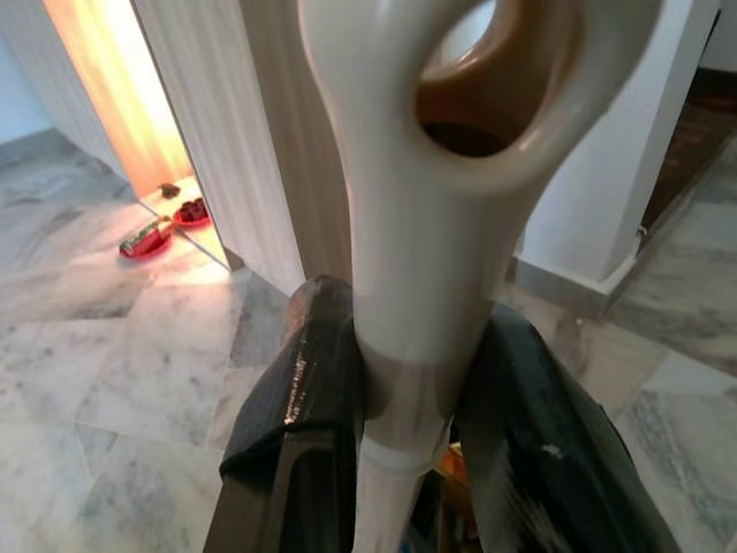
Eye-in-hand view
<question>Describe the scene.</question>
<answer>A dark gripper is holding a glossy, cream-colored shaft with a hole through its wide top. Behind it is a grey and white marble-patterned floor with pale panels and a white wall. On the left, small red dishes holding items sit on the floor near a warm glow.</answer>
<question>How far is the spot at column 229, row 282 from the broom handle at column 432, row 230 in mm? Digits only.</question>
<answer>1356</answer>
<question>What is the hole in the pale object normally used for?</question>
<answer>A hole like that is normally used for hanging the object on a hook.</answer>
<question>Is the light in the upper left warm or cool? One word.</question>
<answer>Warm</answer>
